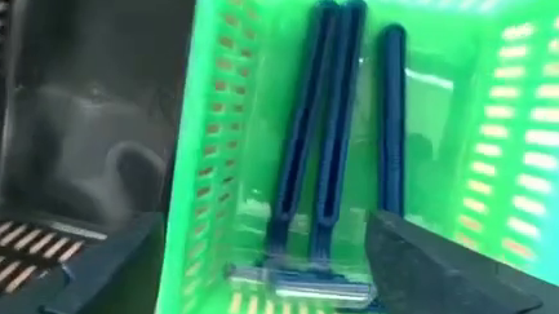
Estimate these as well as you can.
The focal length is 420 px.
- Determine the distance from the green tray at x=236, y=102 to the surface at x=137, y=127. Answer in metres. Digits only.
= 0.052
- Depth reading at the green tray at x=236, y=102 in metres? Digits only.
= 0.153
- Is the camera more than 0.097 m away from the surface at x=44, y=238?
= Yep
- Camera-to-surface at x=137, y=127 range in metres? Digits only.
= 0.177
